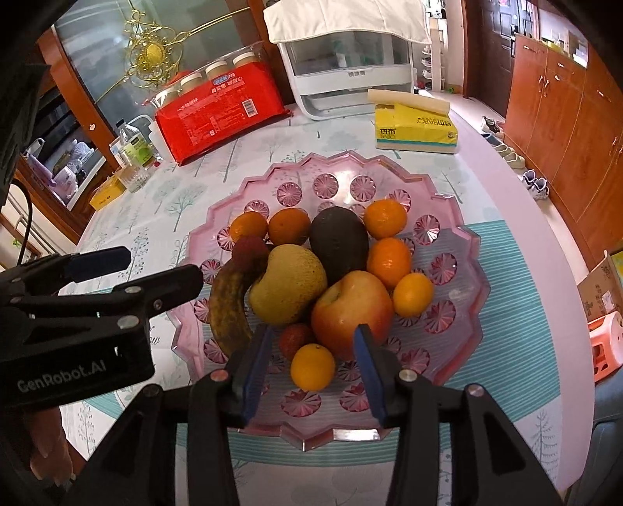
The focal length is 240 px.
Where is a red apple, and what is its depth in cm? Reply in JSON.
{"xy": [358, 299], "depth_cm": 16.0}
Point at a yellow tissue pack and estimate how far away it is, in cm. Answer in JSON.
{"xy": [401, 127], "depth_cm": 29.7}
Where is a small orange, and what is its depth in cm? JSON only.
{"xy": [384, 216], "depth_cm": 20.1}
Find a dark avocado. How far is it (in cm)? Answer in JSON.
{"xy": [338, 236], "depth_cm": 20.7}
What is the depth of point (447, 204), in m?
0.184
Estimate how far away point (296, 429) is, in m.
0.124
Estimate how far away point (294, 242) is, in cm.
23.1
